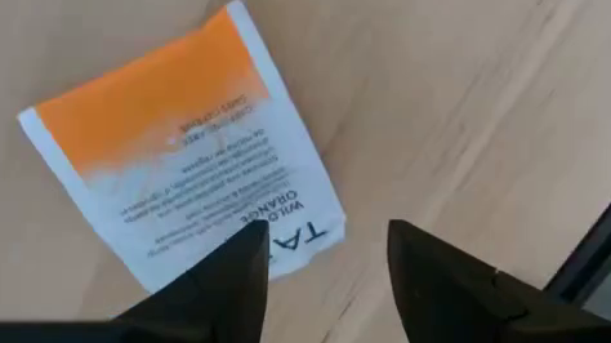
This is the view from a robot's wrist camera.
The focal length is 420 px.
### Please tell me the depth of the small flat orange-and-white tea packet at [182, 146] as seen from the camera.
12 cm

### When you look at this photo, can you tell me which of the two, pixel [206, 307] or pixel [397, 253], is positioned farther away from the camera that took it?
pixel [397, 253]

### Now determine: pixel [253, 52] or pixel [224, 320], which is farther from the camera?
pixel [253, 52]

### How far into the scene is pixel [313, 177], counting from the camera?
13 cm

### Between pixel [22, 96] and pixel [473, 206], which is at greater depth?
pixel [473, 206]

### Distance, pixel [473, 206] to the small flat orange-and-white tea packet at [182, 146]?
10 cm

### What distance separates pixel [224, 320] from pixel [313, 177]?
7 cm

